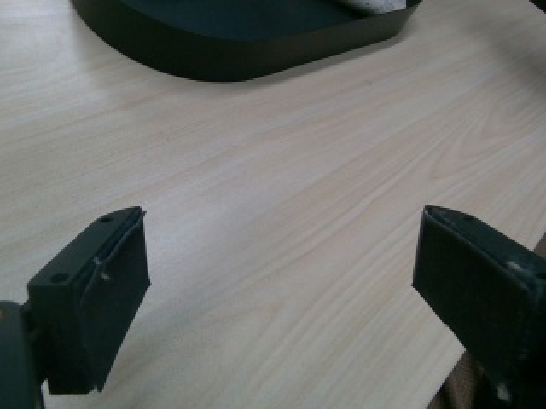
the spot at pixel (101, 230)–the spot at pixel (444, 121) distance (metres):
0.264
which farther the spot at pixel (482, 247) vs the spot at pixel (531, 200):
spot at pixel (531, 200)
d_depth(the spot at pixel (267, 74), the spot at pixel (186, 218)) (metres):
0.069
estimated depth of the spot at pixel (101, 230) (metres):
0.081
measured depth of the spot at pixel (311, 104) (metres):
0.233
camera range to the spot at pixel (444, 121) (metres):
0.278
